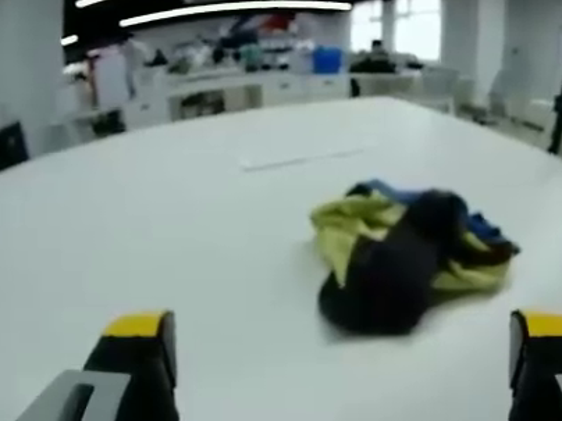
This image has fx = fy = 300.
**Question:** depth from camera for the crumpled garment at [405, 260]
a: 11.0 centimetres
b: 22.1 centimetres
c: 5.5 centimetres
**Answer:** b

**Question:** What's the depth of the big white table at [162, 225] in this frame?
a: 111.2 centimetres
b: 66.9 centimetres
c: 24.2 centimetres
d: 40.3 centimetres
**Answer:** d

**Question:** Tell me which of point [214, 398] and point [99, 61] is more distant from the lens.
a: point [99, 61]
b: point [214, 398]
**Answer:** a

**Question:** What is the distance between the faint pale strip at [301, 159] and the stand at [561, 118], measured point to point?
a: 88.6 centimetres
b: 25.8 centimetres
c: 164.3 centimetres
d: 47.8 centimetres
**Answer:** a

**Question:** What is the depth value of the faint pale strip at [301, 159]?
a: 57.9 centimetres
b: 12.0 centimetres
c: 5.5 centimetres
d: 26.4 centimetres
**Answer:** a

